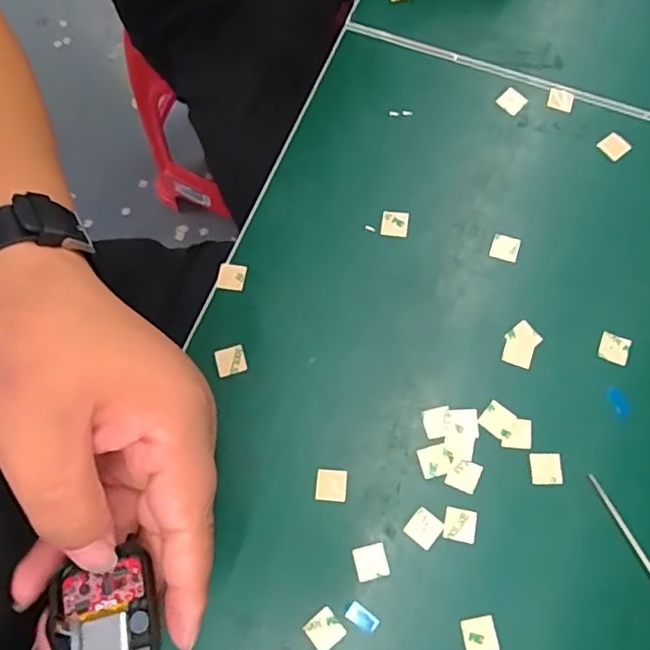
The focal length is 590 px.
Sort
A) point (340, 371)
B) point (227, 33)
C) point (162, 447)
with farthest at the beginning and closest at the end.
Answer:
point (227, 33) > point (340, 371) > point (162, 447)

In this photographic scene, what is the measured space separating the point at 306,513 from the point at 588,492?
14.3cm

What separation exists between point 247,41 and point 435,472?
1.659 feet

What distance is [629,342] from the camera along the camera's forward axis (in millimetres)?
323

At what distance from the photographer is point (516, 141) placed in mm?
371

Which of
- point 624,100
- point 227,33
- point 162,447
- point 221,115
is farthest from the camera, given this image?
point 221,115

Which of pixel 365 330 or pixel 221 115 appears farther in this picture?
pixel 221 115

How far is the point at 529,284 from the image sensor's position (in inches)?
13.32

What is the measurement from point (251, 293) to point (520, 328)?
15.3cm

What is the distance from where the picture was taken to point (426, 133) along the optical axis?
375mm

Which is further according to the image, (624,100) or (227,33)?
(227,33)

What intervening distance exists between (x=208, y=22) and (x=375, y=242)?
410mm

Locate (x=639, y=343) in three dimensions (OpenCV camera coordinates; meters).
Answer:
(0.174, 0.010, 0.325)

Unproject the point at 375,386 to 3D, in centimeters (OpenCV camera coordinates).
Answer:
(2.7, 3.3, 32.0)

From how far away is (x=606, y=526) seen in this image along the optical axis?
0.956ft

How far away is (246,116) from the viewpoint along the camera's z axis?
2.218 feet

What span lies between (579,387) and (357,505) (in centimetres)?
13.5

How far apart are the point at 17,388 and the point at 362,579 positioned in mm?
183

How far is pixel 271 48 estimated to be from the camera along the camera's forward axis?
0.621 meters

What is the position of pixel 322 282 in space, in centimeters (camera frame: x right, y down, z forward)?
(-0.1, -2.4, 34.5)

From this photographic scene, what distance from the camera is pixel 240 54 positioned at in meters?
0.634

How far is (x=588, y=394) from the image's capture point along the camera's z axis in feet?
1.035

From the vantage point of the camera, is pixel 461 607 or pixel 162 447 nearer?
pixel 162 447
